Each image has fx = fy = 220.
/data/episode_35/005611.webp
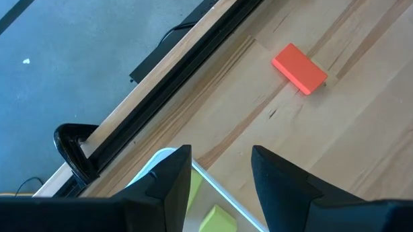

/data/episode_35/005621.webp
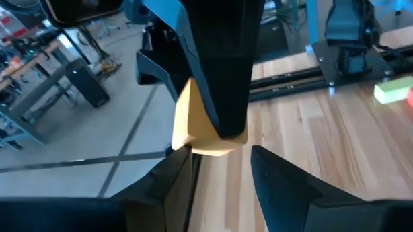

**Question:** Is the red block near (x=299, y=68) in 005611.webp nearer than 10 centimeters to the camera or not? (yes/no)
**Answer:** No.

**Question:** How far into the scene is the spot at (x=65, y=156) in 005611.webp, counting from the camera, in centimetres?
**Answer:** 24.0 centimeters.

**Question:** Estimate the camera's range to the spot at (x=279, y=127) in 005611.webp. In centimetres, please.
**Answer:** 26.9 centimeters.

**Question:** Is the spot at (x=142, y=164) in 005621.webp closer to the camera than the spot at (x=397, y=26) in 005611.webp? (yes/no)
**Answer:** No.

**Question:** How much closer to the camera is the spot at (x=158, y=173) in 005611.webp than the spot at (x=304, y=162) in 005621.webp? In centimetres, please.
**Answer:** 34.3 centimeters.

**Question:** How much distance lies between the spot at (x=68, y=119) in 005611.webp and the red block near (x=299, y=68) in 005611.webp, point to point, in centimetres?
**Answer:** 129.0 centimeters.

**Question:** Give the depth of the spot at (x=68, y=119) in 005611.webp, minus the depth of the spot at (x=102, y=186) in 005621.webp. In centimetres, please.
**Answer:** -69.3 centimeters.

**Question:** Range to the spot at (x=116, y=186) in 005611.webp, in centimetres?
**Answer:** 27.5 centimeters.

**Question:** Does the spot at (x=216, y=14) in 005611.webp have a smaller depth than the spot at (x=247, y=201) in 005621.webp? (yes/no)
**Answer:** Yes.

